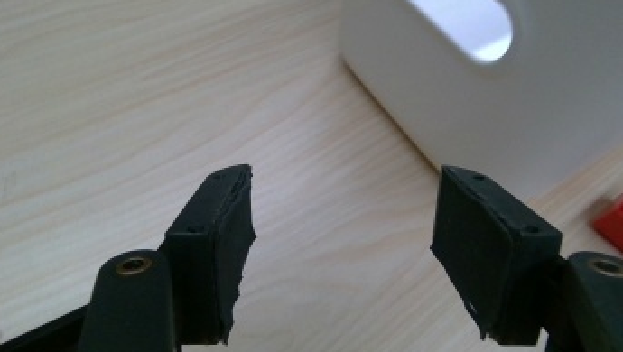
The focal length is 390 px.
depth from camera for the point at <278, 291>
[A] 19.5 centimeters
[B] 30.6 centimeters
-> A
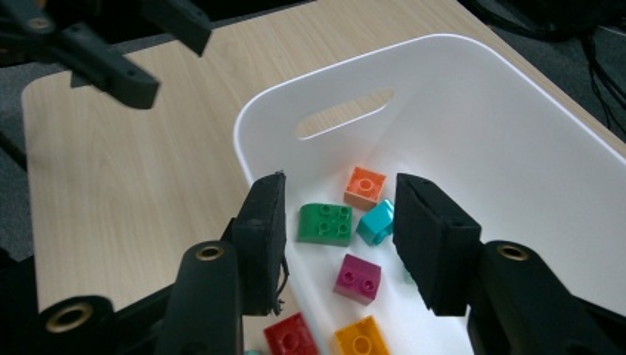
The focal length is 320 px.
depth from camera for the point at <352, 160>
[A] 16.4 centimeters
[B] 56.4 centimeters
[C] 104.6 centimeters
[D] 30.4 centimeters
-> D
